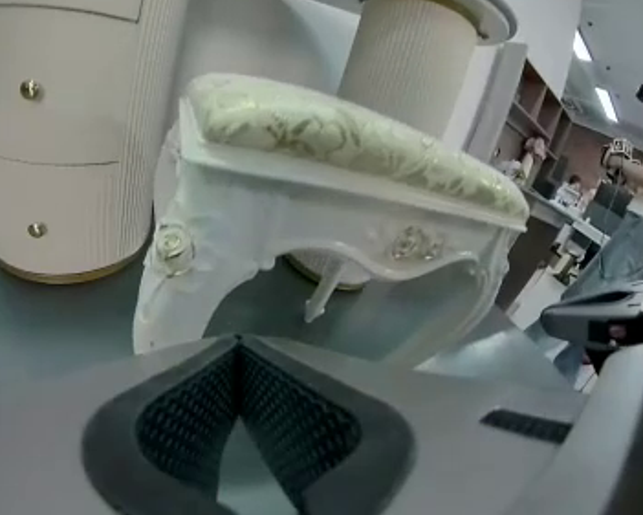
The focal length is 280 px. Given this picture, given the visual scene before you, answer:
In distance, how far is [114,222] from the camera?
399 mm

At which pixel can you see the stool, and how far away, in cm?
(350, 151), 14.0 cm

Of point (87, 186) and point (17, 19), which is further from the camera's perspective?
point (87, 186)

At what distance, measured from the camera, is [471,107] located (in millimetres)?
1207

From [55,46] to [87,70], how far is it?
52 millimetres

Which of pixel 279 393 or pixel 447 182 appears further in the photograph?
pixel 447 182

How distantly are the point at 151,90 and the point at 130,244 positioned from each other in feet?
1.039

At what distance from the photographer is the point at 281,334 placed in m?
0.604

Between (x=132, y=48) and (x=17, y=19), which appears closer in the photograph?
(x=17, y=19)

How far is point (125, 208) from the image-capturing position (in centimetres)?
41.1

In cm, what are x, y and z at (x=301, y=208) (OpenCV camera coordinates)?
(-1.0, -2.7, 15.2)

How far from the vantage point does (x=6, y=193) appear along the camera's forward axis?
232mm

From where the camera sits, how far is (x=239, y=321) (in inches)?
22.34

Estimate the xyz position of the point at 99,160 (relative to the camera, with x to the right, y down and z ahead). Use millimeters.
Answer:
(-326, -139, 305)

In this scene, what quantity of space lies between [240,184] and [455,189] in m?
0.153

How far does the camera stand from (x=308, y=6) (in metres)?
0.670

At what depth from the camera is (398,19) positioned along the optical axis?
1.517 feet

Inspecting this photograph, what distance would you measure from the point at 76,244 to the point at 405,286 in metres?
0.961
